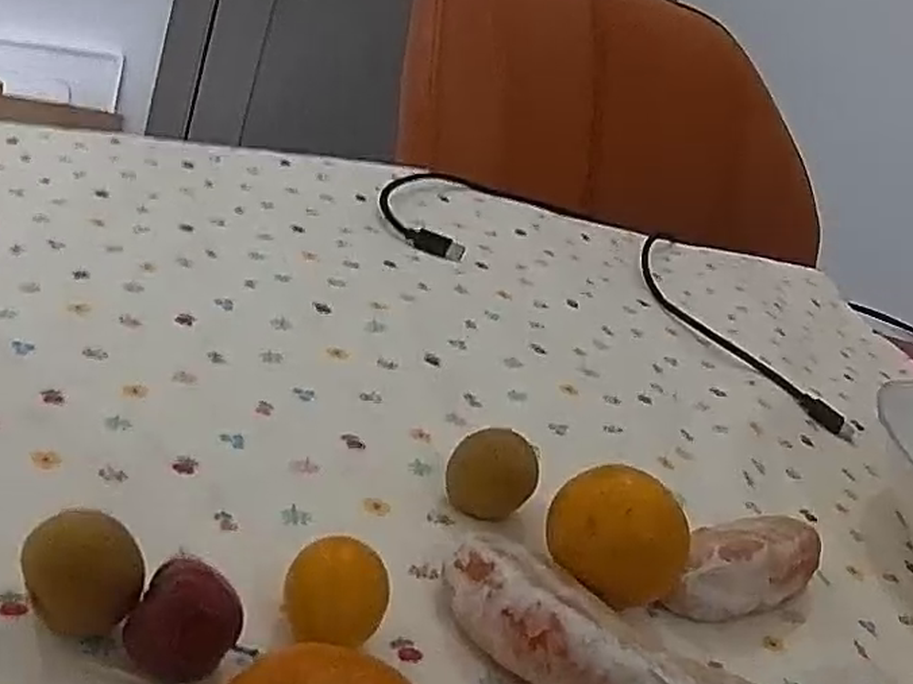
Question: If a laser pointer held at the little brownish-green round fruit @ column 80, row 557 put its dot on the small orange @ column 620, row 533, in which direction across the image was it shining, right or left?
Answer: right

Question: In this photo, which edge of the little brownish-green round fruit @ column 80, row 557 faces toward the small orange @ column 620, row 533: left or right?
Answer: right

